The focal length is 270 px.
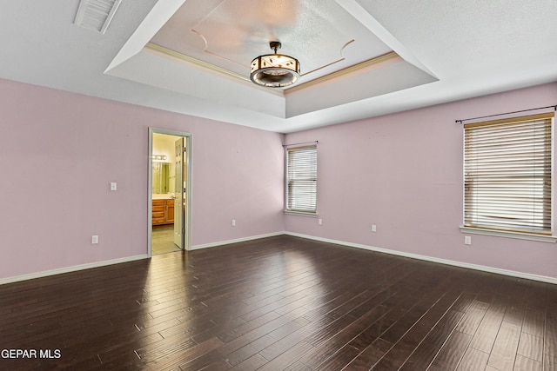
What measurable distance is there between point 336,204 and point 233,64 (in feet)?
10.9

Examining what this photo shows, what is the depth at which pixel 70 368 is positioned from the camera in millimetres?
1744

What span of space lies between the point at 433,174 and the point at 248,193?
3573 mm

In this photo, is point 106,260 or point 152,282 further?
point 106,260

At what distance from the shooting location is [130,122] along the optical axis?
427 centimetres

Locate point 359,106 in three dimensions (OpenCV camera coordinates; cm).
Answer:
(131, -129, 435)

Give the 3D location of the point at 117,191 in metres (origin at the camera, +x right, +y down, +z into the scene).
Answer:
(-2.50, 0.09, 4.17)

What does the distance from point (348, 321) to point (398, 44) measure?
2.65 metres

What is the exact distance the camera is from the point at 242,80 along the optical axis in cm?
436

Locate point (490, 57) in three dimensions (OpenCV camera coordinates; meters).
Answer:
(2.14, -1.29, 2.70)

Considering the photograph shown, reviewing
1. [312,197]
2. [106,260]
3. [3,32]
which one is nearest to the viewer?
[3,32]

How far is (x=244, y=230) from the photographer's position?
5.83 meters

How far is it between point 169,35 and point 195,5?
70 centimetres

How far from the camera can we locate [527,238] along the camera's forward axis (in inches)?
136

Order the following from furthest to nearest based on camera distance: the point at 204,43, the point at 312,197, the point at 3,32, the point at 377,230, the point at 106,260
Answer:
the point at 312,197, the point at 377,230, the point at 106,260, the point at 204,43, the point at 3,32

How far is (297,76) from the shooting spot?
3.24 metres

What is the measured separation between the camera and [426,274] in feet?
11.9

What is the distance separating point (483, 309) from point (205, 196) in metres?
4.41

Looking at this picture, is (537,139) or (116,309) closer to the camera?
(116,309)

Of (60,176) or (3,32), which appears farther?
(60,176)

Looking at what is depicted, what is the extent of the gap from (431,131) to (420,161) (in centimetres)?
49

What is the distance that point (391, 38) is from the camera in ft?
8.19

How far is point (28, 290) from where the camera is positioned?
9.95 feet
